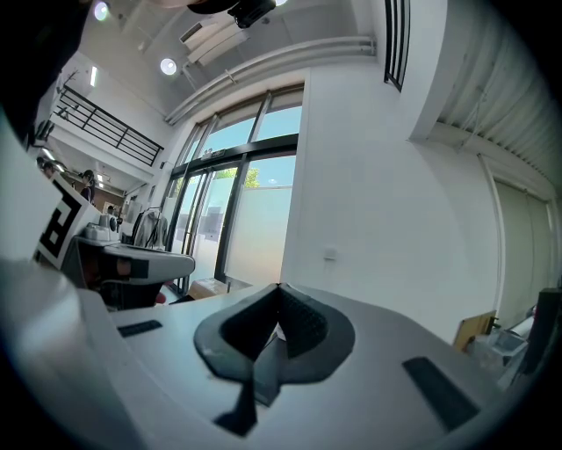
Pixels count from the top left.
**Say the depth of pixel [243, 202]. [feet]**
5.8

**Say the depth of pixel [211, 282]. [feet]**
4.3

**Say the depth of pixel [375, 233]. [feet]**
2.8

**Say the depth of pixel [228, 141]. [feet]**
7.4

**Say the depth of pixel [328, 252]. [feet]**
3.1

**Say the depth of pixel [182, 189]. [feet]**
8.0

